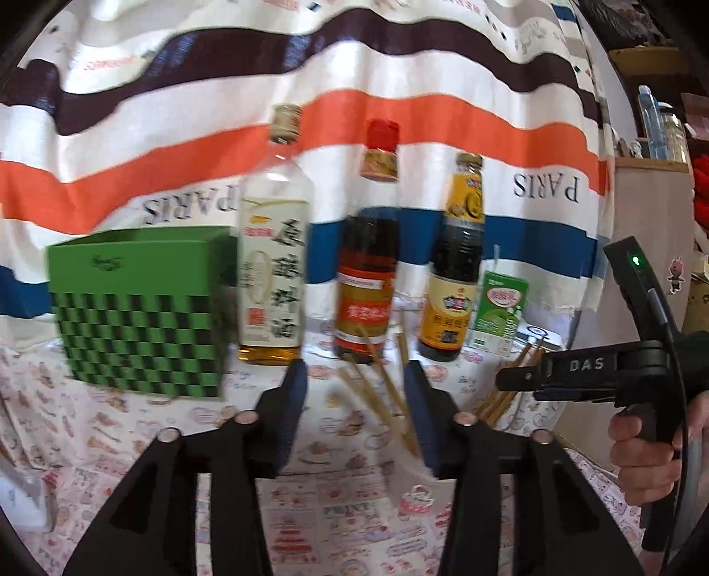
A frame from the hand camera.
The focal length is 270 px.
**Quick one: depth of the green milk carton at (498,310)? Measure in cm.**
32.9

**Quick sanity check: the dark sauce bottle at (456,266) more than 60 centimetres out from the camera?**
nope

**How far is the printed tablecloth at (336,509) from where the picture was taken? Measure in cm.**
23.4

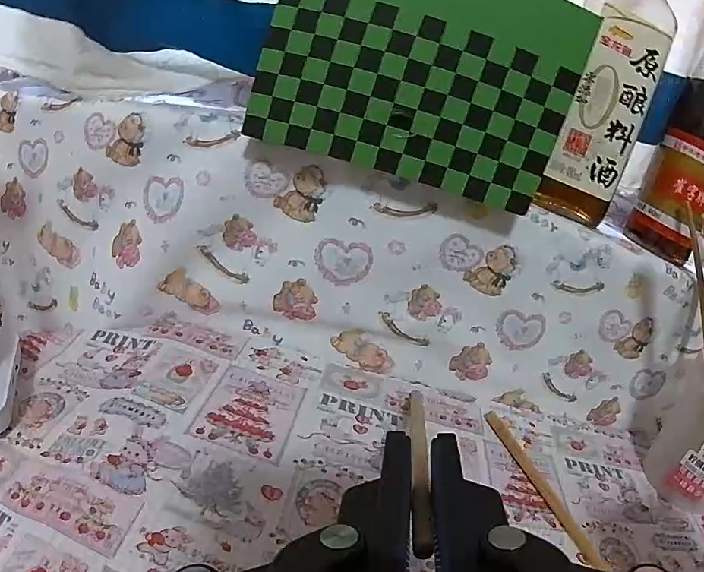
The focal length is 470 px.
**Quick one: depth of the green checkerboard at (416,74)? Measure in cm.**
23.2

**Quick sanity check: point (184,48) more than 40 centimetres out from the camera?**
nope

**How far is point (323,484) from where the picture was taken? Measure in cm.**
22.4

